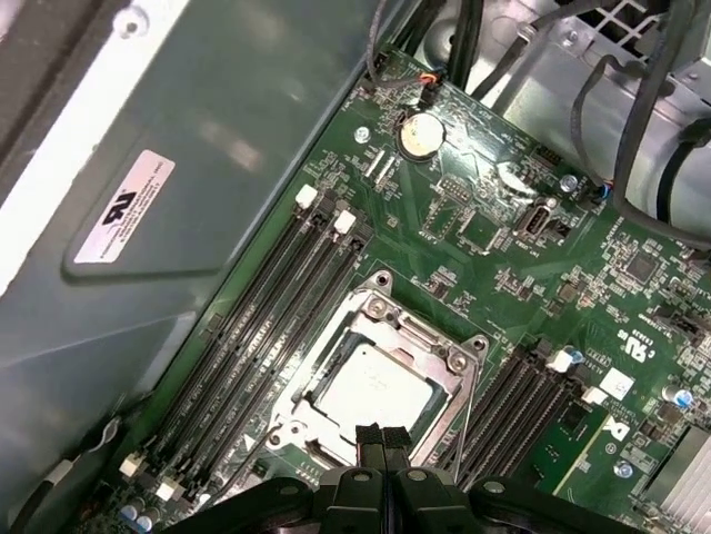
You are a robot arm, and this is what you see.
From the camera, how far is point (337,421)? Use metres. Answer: Somewhere near 0.207 m.
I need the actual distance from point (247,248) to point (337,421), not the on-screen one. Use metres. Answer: Best guess: 0.093 m.
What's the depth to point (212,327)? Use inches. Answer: Its depth is about 8.4 in.
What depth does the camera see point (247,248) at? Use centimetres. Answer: 21.3 cm, roughly.
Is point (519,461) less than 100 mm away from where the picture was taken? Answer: No.
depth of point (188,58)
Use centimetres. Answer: It's roughly 8.9 cm from the lens.
